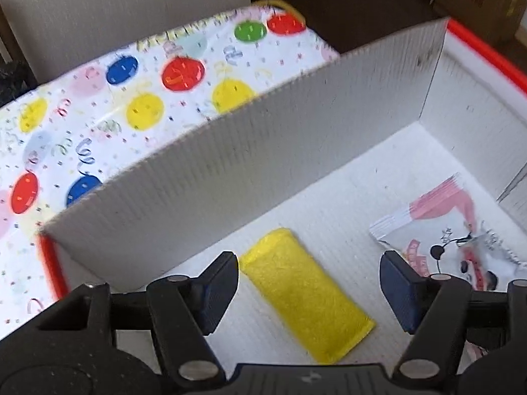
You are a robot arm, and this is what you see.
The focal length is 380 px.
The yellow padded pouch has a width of 4.0 cm.
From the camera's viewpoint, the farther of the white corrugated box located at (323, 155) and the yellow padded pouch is the white corrugated box.
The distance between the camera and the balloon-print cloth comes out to 28.7 cm.
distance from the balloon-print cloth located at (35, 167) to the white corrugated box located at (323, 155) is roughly 26.9 cm
